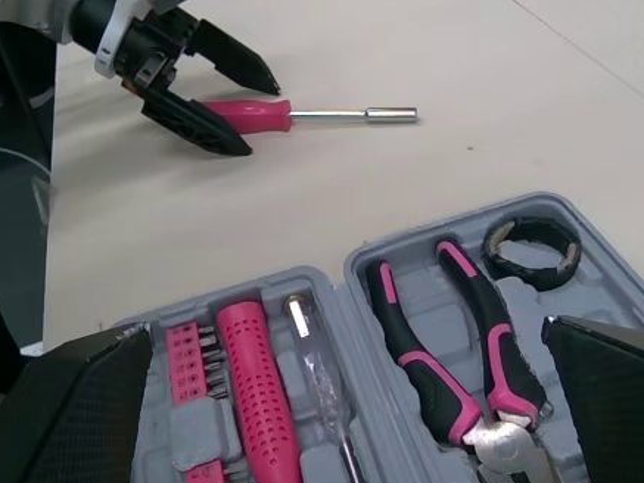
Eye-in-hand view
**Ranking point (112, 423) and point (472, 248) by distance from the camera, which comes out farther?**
Point (472, 248).

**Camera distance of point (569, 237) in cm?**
28.3 centimeters.

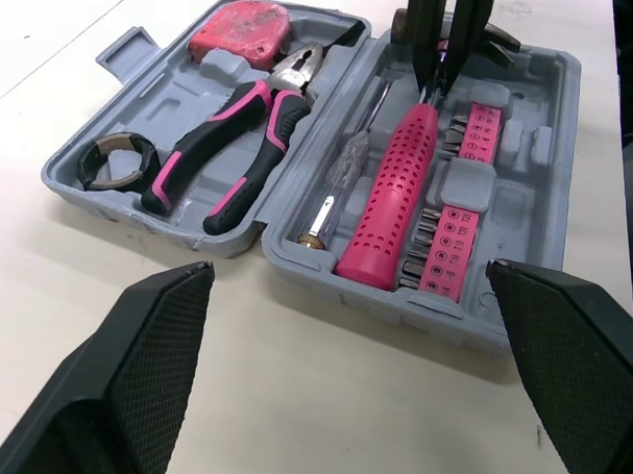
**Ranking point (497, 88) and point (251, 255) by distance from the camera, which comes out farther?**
Point (497, 88).

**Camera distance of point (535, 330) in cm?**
8.0 centimeters.

